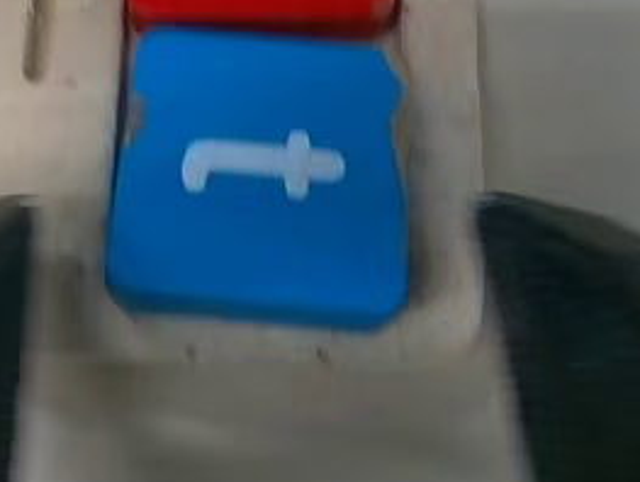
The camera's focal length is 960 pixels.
I want to know how far the point at <375, 307> is from the camera. In centimetres, please. Answer: Roughly 10.0 cm
distance camera the point at <244, 122>
In centimetres, please. Answer: Roughly 10.3 cm
i need the depth for the point at <295, 354>
In centimetres, please. Answer: Roughly 10.7 cm
Is the point at <35, 52> at less than 7.5 cm from the camera? (yes/no) Answer: No
how far away is the point at <108, 329> from the point at <137, 337>
In centimetres, please. Answer: Roughly 0.3 cm
Work out how far the point at <32, 373> is from the camera's viewpoint. In centimetres, please. Answer: Roughly 10.6 cm
The point at <108, 329> — depth? In centimetres, please. Answer: Roughly 10.5 cm
